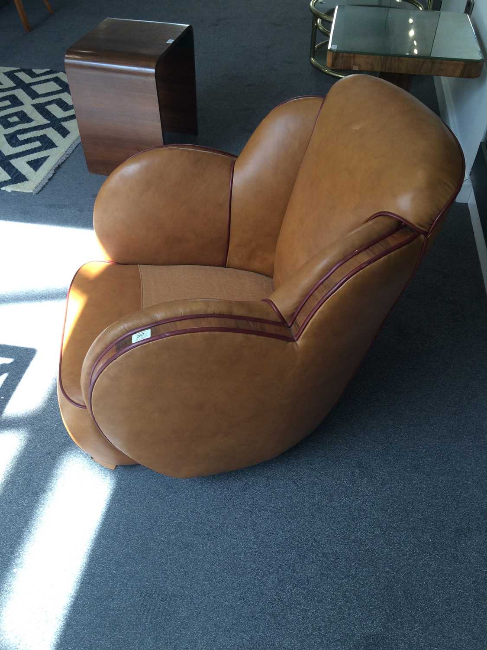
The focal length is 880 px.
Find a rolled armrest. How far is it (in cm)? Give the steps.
Pixel: (176, 325)
Edges: (87, 352), (272, 307)
Size in the image = sqrt((272 - 87)**2 + (352 - 307)**2) = 190 px
Actual size ~ 39.6 cm
Distance = focal length * actual size / size in the image = 880 * 39.6 / 190 = 183.4 cm
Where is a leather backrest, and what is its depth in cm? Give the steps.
Pixel: (367, 168)
Edges: (274, 262), (430, 112)
Size in the image = sqrt((430 - 274)**2 + (262 - 112)**2) = 216 px
Actual size ~ 48.1 cm
Distance = focal length * actual size / size in the image = 880 * 48.1 / 216 = 196.0 cm
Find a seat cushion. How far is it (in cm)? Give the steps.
Pixel: (135, 295)
Edges: (63, 332), (266, 275)
Size in the image = sqrt((266 - 63)**2 + (332 - 275)**2) = 211 px
Actual size ~ 54.3 cm
Distance = focal length * actual size / size in the image = 880 * 54.3 / 211 = 226.5 cm
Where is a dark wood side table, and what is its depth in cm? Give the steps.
Pixel: (403, 43)
Edges: (330, 37), (480, 50)
Size in the image = sqrt((480 - 330)**2 + (50 - 37)**2) = 151 px
Actual size ~ 52.8 cm
Distance = focal length * actual size / size in the image = 880 * 52.8 / 151 = 307.7 cm
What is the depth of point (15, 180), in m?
3.440
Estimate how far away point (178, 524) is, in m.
2.187
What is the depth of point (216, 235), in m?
2.379
